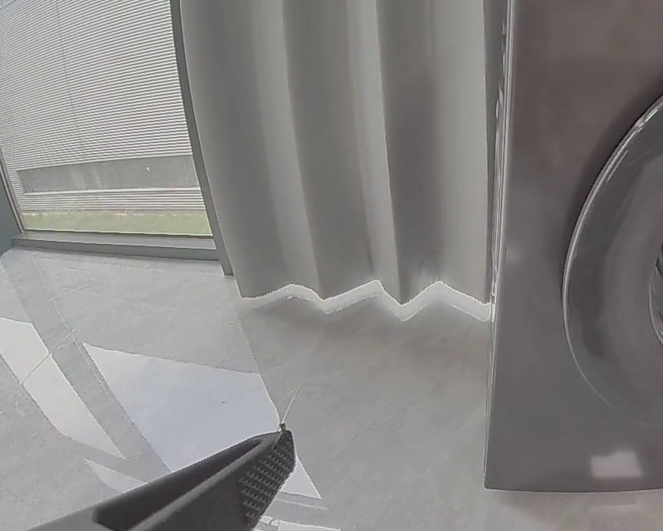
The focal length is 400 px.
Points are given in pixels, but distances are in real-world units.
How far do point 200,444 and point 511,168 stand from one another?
766 mm

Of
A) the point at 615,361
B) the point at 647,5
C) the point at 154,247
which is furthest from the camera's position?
the point at 154,247

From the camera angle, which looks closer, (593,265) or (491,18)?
(593,265)

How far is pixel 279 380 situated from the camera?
897 mm

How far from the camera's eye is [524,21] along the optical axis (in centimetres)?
23.5

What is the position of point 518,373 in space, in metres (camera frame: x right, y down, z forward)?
(0.202, 0.126, 0.407)

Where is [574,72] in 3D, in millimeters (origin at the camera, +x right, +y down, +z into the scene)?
(173, -147, 238)

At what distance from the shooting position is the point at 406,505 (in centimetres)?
59.2

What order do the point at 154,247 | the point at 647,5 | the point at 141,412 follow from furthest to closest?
the point at 154,247, the point at 141,412, the point at 647,5

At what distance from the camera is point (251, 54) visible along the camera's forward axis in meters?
0.87

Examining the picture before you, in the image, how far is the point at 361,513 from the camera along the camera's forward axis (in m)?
0.60

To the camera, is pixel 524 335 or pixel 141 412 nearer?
pixel 524 335

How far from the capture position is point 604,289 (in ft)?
0.93

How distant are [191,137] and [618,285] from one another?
105.6 cm

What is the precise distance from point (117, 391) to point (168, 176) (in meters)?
0.74

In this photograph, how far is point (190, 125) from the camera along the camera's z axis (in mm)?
1046

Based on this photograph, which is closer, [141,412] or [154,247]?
[141,412]

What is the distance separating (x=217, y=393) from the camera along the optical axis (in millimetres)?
896

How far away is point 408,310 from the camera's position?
1.03 meters

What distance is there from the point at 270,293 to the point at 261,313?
81mm

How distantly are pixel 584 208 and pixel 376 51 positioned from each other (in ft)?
1.99

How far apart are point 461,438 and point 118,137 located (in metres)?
1.42

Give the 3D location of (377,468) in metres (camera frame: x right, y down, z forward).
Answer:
(0.062, 0.353, 0.666)
